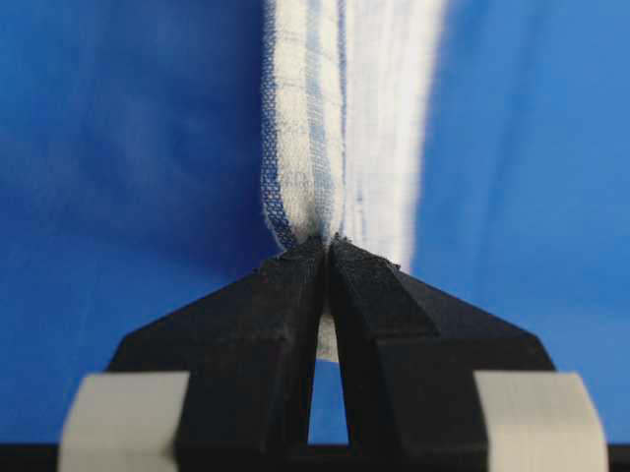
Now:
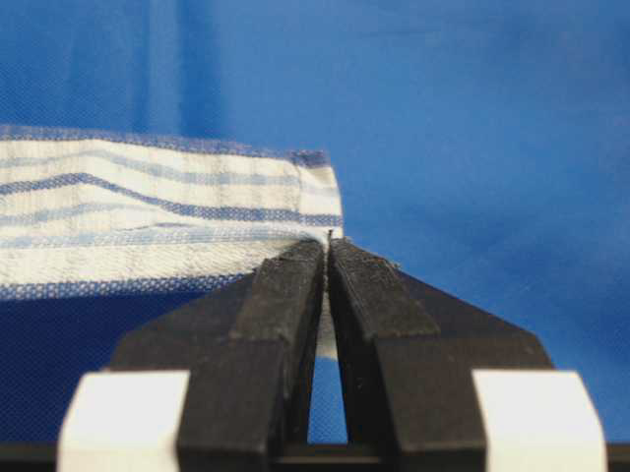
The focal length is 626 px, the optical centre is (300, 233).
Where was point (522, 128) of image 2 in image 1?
out of view
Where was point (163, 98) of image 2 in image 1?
out of view
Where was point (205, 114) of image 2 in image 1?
out of view
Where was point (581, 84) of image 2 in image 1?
out of view
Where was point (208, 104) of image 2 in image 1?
out of view
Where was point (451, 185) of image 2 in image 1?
out of view
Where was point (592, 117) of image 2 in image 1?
out of view
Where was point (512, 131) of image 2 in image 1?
out of view
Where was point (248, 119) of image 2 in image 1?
out of view
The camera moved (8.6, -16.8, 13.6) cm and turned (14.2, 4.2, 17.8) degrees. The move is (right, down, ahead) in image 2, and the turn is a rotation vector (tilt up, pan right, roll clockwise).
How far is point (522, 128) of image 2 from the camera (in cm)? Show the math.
In image 1: out of view, so can't triangulate
Depth by eye ≈ 27.7 cm
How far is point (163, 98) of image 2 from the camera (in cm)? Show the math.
In image 1: out of view, so can't triangulate
Depth by eye ≈ 25.2 cm
